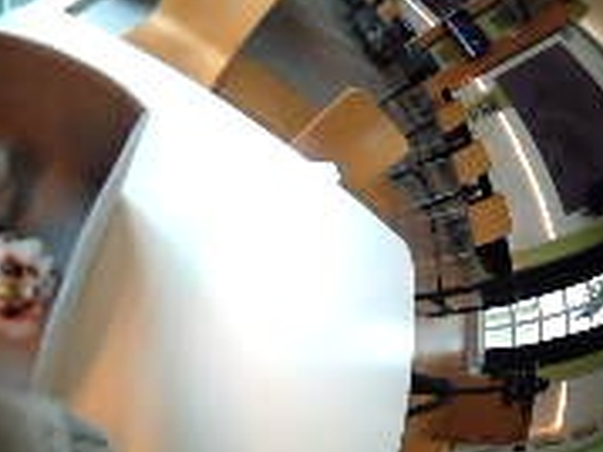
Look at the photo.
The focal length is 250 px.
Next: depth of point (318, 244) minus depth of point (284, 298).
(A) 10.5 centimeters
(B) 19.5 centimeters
A
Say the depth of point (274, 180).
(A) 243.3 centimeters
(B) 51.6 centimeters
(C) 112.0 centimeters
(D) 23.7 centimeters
B
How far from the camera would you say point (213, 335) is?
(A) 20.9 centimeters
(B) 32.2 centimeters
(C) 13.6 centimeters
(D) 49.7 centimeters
B
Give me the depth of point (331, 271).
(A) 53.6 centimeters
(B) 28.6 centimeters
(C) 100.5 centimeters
A
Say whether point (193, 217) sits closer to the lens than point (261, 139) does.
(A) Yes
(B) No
A
